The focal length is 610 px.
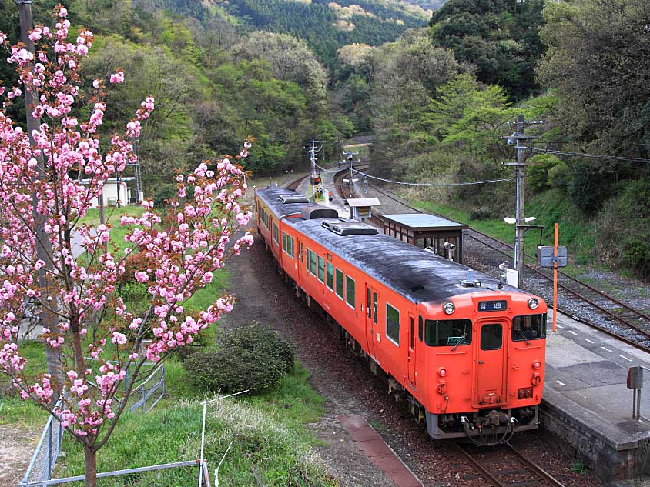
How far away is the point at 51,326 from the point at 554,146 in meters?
26.3

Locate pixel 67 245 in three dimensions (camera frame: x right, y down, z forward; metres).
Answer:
(-2.64, 0.02, 6.31)

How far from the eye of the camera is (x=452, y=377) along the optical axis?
8.94m

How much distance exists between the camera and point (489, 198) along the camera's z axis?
1355 inches

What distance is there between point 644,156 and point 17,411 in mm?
22176

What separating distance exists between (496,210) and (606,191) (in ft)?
25.8

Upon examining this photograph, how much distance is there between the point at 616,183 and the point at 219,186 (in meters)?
22.2

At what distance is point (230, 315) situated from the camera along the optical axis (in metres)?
18.1

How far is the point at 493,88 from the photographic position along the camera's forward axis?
124ft

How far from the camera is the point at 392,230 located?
73.8 ft

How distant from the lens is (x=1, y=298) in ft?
20.1

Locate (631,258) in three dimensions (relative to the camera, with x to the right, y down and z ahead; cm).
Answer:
(1053, 53, 2077)

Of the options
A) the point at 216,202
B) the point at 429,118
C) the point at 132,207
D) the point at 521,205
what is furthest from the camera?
the point at 429,118

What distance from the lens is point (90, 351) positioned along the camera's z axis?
6.14m

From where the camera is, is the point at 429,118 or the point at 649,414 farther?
the point at 429,118

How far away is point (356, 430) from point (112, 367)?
17.6ft

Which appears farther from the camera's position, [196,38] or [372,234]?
[196,38]

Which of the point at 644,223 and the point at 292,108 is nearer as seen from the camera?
the point at 644,223

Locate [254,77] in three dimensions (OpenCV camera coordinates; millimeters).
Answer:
(-7328, -17321, 63715)

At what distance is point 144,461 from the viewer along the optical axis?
7.54 m

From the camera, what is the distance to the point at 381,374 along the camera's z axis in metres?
12.0

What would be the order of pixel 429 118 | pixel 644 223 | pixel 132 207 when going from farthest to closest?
pixel 429 118 → pixel 132 207 → pixel 644 223

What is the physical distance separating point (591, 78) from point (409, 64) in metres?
27.2
